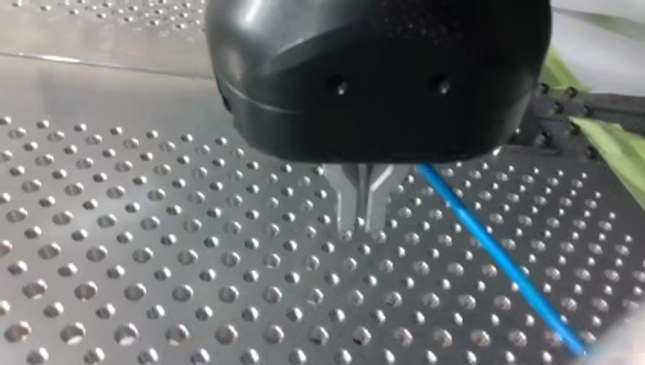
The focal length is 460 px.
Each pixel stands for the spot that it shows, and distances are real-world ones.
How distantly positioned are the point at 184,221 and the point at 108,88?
0.125 metres

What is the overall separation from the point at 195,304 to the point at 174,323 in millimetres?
12

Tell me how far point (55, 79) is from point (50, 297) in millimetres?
166

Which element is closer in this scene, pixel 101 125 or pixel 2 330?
pixel 2 330

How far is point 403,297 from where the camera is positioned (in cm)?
23.1

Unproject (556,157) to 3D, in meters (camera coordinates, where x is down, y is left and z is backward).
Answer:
(-0.030, -0.172, -0.350)

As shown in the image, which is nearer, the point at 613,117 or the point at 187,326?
the point at 187,326

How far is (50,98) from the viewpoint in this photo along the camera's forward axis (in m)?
0.284

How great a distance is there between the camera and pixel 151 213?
23.7cm

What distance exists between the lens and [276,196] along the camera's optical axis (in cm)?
26.3

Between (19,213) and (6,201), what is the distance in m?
0.013

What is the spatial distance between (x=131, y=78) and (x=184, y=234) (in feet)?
0.471

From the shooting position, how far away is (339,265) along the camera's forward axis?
23.8 centimetres

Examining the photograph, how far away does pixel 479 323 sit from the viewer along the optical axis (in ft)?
0.753

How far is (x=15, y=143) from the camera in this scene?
0.252 meters

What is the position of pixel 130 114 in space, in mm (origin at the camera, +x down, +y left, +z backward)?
(-51, 123, -288)

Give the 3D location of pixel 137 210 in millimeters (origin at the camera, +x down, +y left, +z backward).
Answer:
(7, 98, -239)

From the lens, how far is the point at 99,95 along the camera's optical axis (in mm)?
296

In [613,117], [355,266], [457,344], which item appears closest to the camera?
[457,344]

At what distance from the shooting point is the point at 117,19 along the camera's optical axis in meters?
0.365

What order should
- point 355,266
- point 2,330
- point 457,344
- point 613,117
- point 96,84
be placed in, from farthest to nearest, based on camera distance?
point 613,117, point 96,84, point 355,266, point 457,344, point 2,330

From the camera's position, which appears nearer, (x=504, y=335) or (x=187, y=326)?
(x=187, y=326)

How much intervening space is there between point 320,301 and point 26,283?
0.127 meters
